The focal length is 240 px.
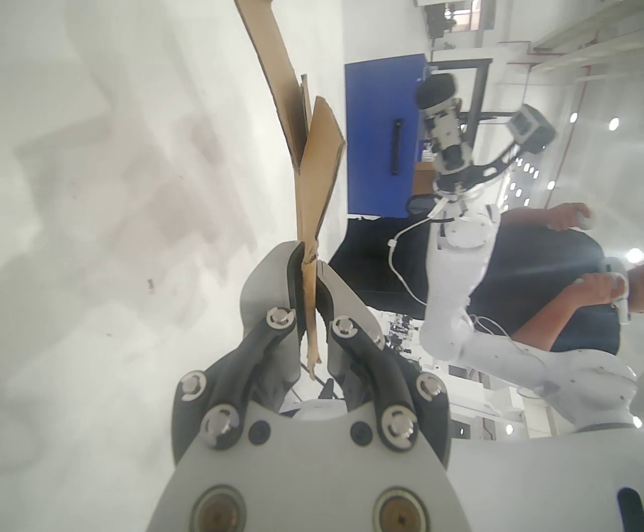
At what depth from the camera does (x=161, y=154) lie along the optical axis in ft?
0.577

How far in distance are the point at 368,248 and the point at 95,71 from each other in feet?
2.787

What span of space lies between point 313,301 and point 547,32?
8.018 m

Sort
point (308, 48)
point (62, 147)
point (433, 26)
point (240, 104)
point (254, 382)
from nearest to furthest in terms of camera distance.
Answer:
point (254, 382), point (62, 147), point (240, 104), point (308, 48), point (433, 26)

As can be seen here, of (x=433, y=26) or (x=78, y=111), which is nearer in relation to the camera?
(x=78, y=111)

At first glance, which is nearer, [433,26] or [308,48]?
[308,48]

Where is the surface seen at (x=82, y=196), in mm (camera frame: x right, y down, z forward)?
(-137, -41, 136)

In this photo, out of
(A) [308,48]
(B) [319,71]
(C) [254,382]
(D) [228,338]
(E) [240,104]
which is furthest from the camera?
(B) [319,71]

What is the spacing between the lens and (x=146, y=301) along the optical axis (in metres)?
0.183

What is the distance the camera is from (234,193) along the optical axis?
254mm

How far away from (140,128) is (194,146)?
0.151 feet

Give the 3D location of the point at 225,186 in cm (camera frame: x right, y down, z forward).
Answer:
(-8.7, -8.0, 24.0)

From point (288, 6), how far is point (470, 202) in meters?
0.374

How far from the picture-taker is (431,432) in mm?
63

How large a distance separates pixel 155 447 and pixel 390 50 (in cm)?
480.7

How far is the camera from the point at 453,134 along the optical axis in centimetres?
30.7

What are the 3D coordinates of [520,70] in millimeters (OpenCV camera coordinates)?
(4589, -4317, 4811)

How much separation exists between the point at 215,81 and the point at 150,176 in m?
0.110

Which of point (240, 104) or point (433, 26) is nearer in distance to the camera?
point (240, 104)

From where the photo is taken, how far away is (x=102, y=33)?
126 millimetres

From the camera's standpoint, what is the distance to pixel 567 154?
185.80 inches

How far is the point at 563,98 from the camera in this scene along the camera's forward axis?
4645 millimetres

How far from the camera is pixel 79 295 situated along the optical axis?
0.141m
